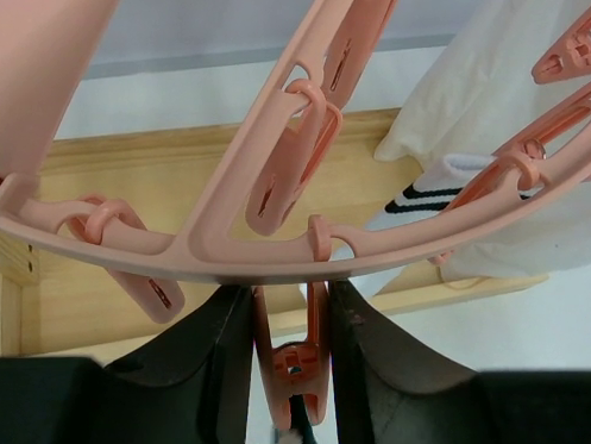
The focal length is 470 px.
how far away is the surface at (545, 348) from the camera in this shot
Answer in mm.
535 millimeters.
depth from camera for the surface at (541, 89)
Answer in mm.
403 millimeters.
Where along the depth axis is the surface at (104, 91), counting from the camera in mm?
578 millimeters.
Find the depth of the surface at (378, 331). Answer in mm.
93 millimeters.
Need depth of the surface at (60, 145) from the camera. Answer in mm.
482 millimeters.
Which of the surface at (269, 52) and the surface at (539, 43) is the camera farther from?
The surface at (269, 52).
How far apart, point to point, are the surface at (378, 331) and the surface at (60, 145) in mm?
482 millimeters.
